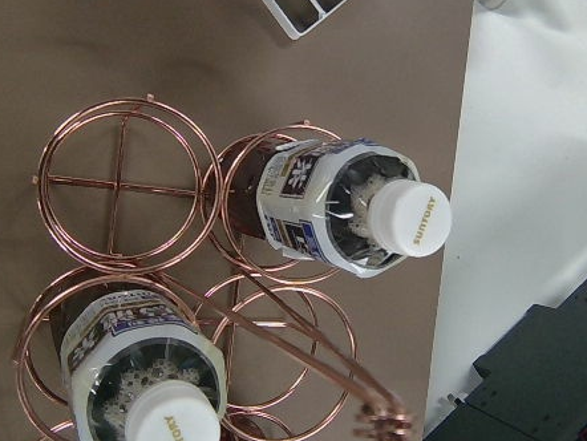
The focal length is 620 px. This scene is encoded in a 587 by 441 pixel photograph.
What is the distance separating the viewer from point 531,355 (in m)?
0.596

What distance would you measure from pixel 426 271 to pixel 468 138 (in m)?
0.194

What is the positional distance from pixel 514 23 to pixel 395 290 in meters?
0.341

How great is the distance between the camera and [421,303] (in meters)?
0.496

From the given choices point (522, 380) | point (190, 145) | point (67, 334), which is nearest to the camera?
point (67, 334)

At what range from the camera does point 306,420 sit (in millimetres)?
468

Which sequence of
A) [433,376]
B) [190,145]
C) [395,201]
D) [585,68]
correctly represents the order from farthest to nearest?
[585,68], [433,376], [190,145], [395,201]

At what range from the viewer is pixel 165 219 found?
1.398 feet

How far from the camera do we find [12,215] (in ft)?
1.290

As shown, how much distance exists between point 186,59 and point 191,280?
153mm

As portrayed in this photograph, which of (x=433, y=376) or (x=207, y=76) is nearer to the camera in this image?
(x=207, y=76)

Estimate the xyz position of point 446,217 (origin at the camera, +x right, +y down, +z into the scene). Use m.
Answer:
(0.068, -0.001, 0.271)

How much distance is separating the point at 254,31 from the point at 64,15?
0.126 metres

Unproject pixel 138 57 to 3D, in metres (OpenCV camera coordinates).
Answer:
(-0.103, -0.109, 0.414)

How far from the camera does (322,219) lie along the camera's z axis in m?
0.291

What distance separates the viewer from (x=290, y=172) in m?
0.318

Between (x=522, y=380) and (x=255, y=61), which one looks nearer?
(x=255, y=61)

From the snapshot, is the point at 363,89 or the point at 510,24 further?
the point at 510,24

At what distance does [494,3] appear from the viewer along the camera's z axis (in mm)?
617

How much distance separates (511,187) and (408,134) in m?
0.217

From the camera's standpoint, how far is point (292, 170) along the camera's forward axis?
1.040 feet

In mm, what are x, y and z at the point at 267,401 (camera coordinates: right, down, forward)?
(-19, 132, 456)

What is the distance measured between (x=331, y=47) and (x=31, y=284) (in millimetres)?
266
